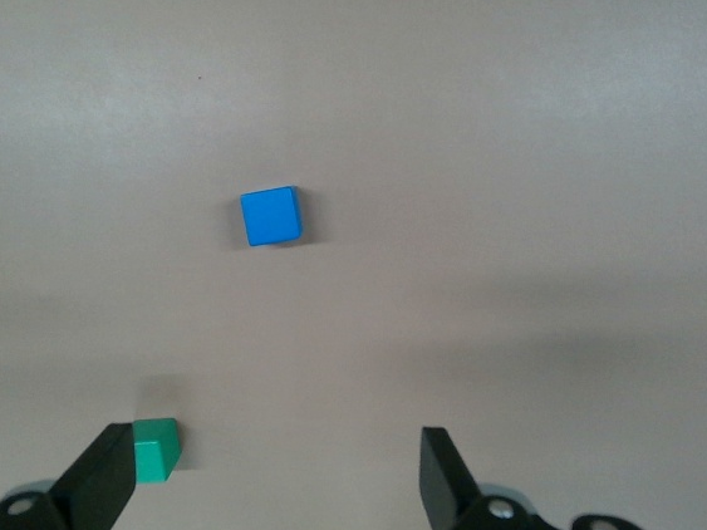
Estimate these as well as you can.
If the green cube at (157, 450) were pulled directly toward the blue block at (271, 216), would it move to the right or left in the image?

Right.

After img = np.flipud(img), which side of the green cube at (157, 450) is the blue block at (271, 216) on, left or right?

Right.

If the picture were flipped upside down, would the blue block at (271, 216) be below the green cube at (157, 450)?

Yes.

If the items were numbered upward starting from the bottom of the picture, which of the green cube at (157, 450) or the blue block at (271, 216) gets the larger number?

The blue block.

